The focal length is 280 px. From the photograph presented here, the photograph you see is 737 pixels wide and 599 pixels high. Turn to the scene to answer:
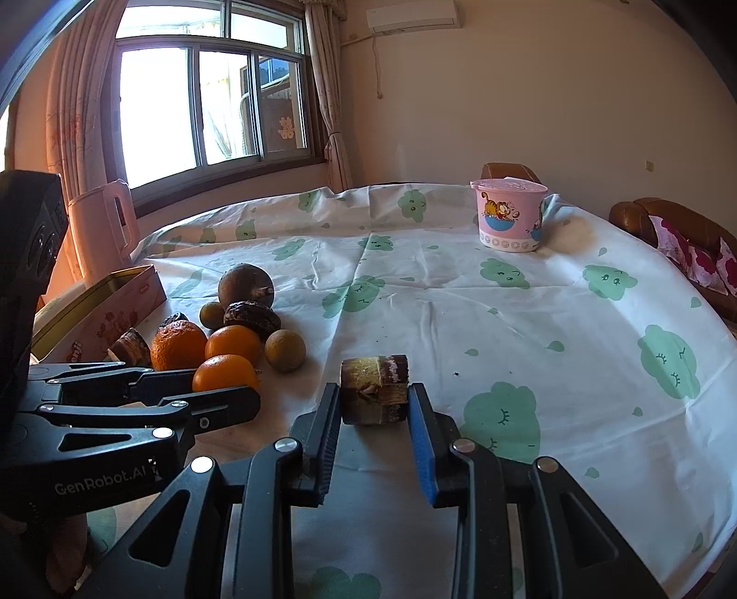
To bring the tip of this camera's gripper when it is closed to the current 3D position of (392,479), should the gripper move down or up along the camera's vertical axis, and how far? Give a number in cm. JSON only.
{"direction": "down", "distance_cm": 3.1}

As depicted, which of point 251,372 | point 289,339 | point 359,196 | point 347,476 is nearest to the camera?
point 347,476

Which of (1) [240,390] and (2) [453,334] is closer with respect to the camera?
(1) [240,390]

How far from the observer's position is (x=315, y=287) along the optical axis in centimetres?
26.6

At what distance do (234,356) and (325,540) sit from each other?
10.4 cm

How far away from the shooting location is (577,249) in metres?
0.26

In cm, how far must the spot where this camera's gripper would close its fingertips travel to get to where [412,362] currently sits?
4.7

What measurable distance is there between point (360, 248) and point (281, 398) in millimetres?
236

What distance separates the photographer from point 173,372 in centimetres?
12.7

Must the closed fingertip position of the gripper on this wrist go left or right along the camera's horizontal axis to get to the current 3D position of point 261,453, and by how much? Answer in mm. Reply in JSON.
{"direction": "left", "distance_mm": 33}

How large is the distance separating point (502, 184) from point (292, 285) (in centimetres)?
27.8

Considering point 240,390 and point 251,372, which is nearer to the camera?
point 240,390

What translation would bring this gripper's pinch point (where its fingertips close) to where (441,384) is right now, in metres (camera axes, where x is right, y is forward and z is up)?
(0.038, 0.021, -0.001)

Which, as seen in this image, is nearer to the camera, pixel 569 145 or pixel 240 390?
pixel 240 390

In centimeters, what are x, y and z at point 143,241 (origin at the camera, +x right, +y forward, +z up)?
(-52.9, 47.7, 17.5)

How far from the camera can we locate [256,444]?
0.12 meters

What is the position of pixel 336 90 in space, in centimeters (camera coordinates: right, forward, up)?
(-29.7, 177.4, 188.6)

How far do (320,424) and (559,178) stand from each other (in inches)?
100.83

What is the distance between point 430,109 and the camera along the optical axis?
6.133ft

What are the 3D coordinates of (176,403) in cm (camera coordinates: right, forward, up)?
(-7.7, 8.8, -3.4)

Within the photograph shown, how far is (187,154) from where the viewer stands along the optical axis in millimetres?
1136

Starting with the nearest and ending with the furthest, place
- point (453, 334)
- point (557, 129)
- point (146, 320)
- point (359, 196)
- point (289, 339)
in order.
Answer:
point (289, 339)
point (453, 334)
point (146, 320)
point (359, 196)
point (557, 129)

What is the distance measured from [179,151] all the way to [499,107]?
2.29m

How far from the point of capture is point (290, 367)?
0.16m

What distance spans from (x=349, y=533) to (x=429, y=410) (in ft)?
0.19

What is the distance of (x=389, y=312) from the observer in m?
0.21

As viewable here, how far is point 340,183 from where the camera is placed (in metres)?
2.19
